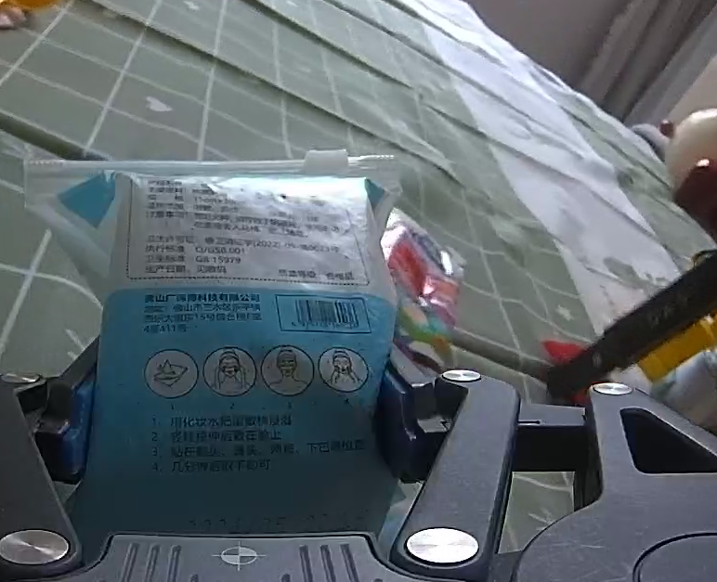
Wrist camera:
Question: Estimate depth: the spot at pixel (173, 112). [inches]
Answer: 13.6

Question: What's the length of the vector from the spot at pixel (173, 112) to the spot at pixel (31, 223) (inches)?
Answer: 5.5

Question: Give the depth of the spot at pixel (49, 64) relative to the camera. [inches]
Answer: 12.3

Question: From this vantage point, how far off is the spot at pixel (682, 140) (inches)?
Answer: 47.5

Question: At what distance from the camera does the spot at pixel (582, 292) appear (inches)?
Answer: 20.5

